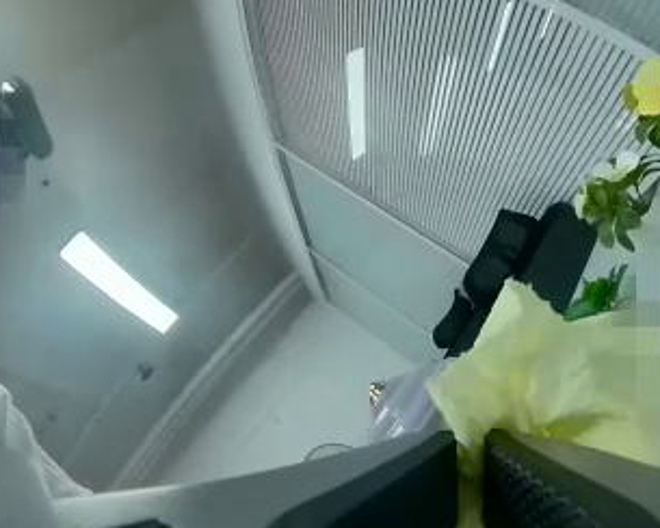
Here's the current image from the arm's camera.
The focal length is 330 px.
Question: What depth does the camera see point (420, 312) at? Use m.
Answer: Around 2.268 m.

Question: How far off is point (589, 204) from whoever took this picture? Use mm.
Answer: That's 279 mm.

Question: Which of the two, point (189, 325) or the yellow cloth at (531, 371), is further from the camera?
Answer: Point (189, 325), by depth.

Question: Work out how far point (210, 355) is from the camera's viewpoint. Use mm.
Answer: Somewhere near 3745 mm.

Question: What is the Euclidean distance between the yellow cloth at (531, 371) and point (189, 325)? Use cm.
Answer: I get 365.4 cm.

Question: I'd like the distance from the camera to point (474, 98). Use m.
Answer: About 0.835 m.

